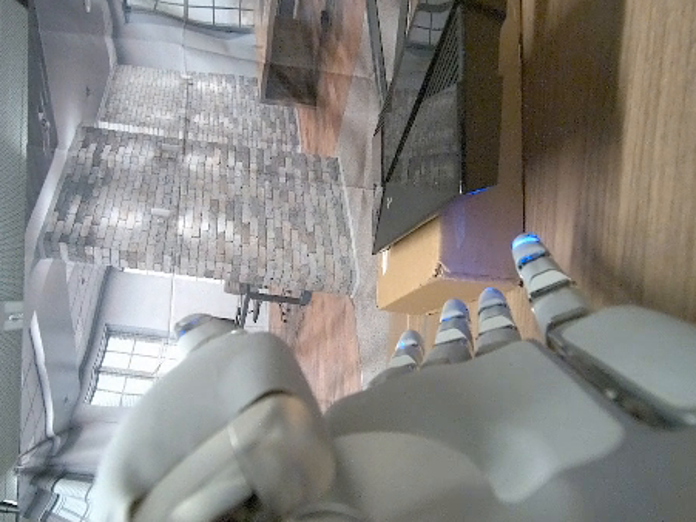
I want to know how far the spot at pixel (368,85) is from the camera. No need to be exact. Around 77 centimetres.
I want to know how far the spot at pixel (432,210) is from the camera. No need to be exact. Around 19 centimetres.
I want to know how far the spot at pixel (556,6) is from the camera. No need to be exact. Around 23 centimetres.
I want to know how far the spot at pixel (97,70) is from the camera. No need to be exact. Around 76 centimetres.
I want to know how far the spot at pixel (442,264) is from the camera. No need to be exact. Around 23 centimetres.
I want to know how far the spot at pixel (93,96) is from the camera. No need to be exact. Around 76 centimetres.
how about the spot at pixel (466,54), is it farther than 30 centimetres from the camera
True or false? False
